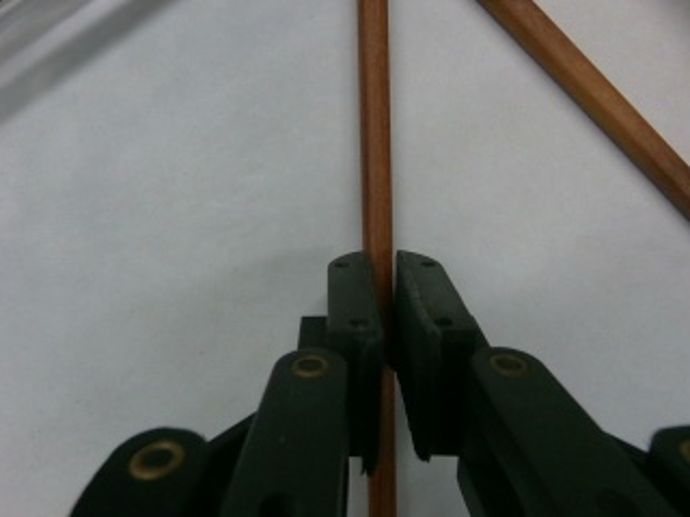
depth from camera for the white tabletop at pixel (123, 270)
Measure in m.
0.114 m.
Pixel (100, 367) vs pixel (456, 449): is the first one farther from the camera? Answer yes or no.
Yes.
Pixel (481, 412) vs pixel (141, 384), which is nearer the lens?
Pixel (481, 412).
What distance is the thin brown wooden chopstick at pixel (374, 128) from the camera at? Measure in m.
0.116 m.
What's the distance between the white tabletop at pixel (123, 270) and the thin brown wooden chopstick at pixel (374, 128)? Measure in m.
0.071 m.
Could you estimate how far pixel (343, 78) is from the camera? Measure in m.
0.118 m.
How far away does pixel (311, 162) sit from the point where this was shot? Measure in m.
0.116 m.
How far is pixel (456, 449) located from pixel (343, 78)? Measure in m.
0.089 m.
